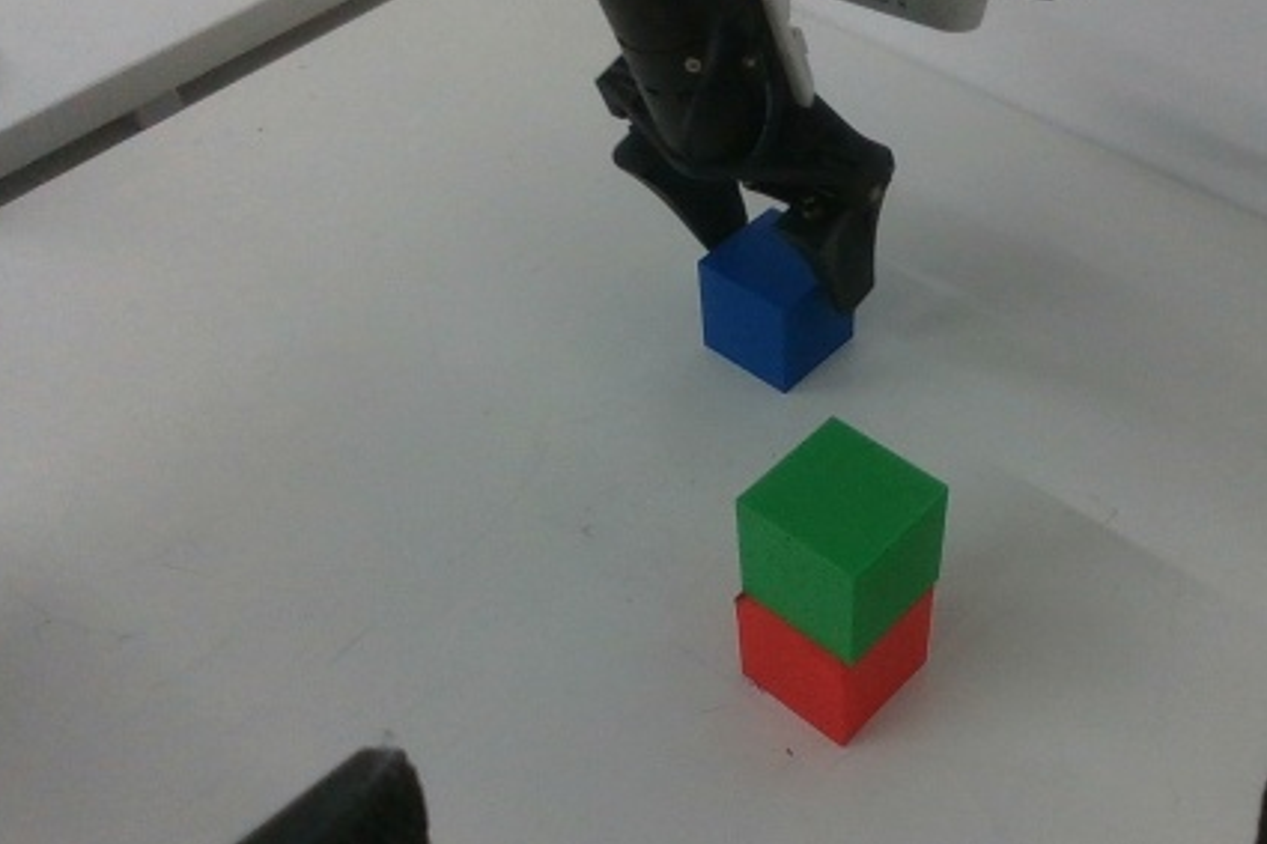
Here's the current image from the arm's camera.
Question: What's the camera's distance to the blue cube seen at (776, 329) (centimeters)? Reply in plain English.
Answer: Along the camera's viewing axis, the blue cube seen at (776, 329) is 57.5 cm out.

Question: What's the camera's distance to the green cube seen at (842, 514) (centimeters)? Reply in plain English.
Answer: Along the camera's viewing axis, the green cube seen at (842, 514) is 42.7 cm out.

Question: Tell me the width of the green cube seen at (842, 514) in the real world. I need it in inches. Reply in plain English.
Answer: Measured across, the green cube seen at (842, 514) comes to 2.7 in.

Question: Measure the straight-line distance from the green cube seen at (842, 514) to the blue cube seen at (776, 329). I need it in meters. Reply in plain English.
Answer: The segment joining the green cube seen at (842, 514) and the blue cube seen at (776, 329) has a length of 0.168 m.

